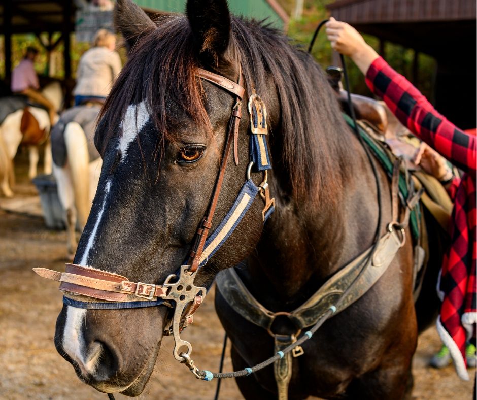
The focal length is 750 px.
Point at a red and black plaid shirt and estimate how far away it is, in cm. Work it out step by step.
Location: (460, 194)
Edges: (383, 60), (467, 377)
Apparent size = √((467 − 383)² + (377 − 60)²) = 328 px
Physical size ≈ 75.0 cm
Depth = focal length × physical size ÷ apparent size = 750 × 75.0 ÷ 328 = 171.5 cm
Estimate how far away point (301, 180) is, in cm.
152.1
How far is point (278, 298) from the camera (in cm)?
167.2
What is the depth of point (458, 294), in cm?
171.1
